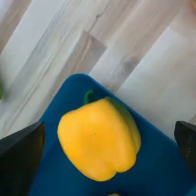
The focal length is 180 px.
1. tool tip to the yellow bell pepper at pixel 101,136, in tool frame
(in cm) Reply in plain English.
0.4 cm to the left, 3.0 cm down and 4.1 cm forward to get there.
